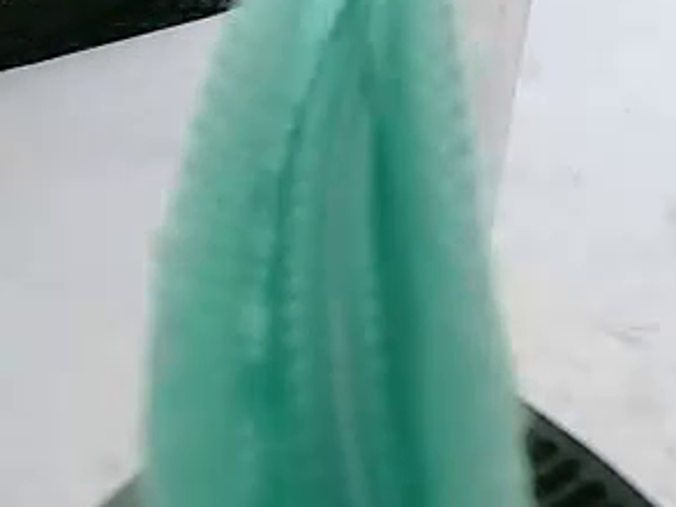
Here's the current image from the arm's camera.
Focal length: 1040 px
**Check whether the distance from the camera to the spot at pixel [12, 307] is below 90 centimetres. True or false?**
true

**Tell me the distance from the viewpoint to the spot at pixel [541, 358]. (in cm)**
34.1

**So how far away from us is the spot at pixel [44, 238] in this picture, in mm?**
399

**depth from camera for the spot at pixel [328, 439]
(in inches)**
4.9

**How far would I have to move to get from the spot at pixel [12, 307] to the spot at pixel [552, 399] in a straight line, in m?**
0.187

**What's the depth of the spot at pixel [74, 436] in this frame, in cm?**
32.9

